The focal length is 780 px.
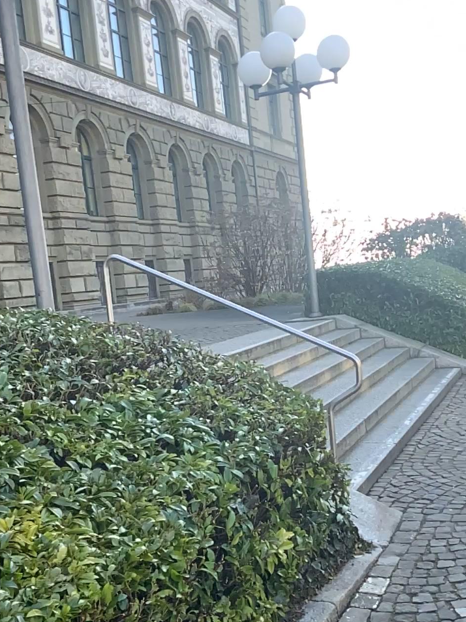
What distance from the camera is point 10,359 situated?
3377mm

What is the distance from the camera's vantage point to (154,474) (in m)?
2.89

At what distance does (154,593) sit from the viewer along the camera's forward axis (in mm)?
2408

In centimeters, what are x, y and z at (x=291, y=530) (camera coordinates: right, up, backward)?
(26, -99, -350)

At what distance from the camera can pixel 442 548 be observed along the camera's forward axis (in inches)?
166

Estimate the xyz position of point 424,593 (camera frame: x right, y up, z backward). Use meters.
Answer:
(0.92, -1.35, -3.68)

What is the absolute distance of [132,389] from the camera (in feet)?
11.6

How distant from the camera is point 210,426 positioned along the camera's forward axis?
3545mm

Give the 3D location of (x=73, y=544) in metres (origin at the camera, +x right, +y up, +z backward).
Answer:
(-0.46, -0.68, -2.27)

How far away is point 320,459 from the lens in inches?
164

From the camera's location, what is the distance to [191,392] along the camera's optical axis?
12.4 ft

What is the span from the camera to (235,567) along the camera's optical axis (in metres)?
2.97
